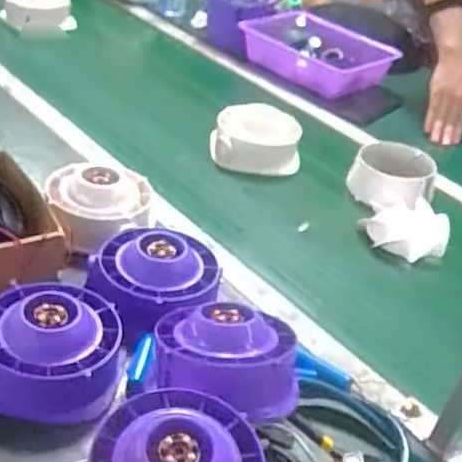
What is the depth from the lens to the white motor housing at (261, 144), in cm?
108.4
